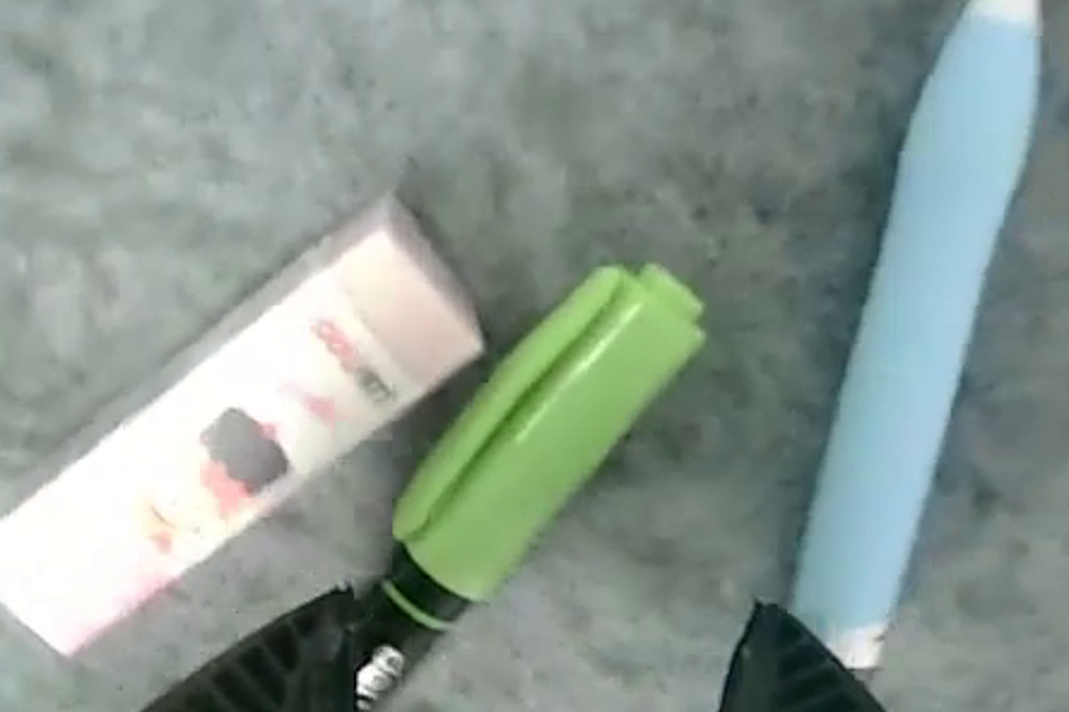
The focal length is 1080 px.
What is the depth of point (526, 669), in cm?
13.6
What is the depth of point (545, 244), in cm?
11.9
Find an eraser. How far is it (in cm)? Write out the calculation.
Pixel: (227, 460)
Opposite edges: (176, 380), (273, 509)
Size in pixels = √((273 − 176)² + (509 − 380)²) = 161 px
Real size ≈ 1.7 cm
Distance from the camera = focal length × real size / size in pixels = 1080 × 1.7 / 161 = 11.4 cm
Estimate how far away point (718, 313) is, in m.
0.12
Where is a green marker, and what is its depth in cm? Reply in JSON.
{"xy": [540, 434], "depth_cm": 11.6}
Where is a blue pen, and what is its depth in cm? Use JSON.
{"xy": [913, 318], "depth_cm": 11.4}
